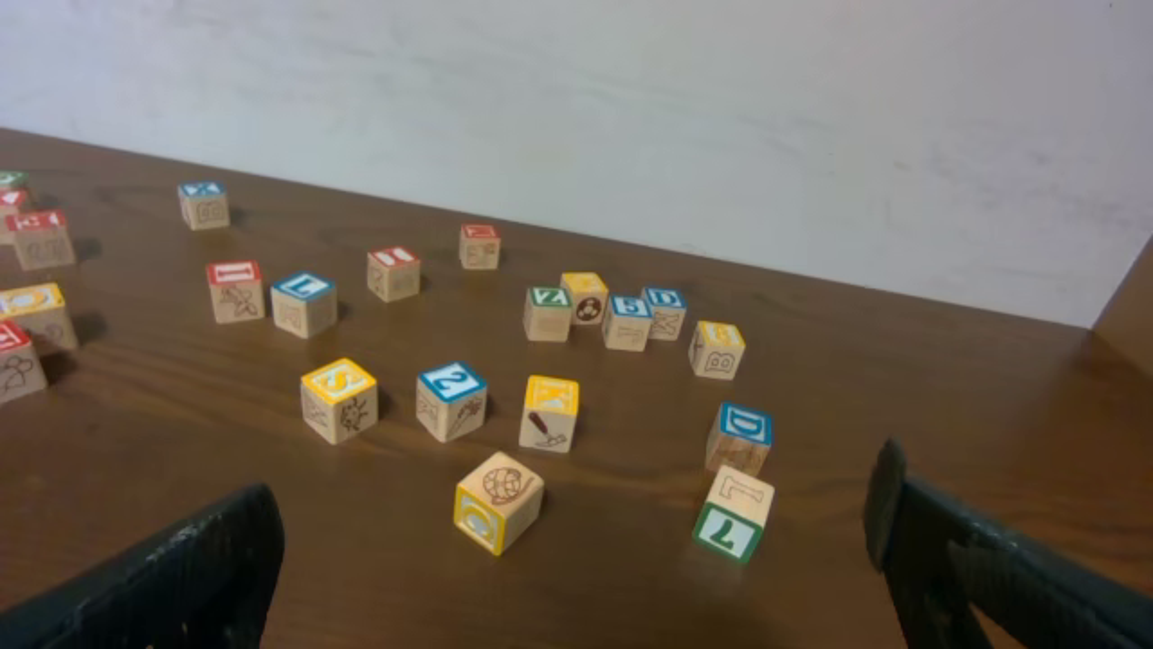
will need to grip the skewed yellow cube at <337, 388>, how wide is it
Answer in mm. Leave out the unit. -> 45
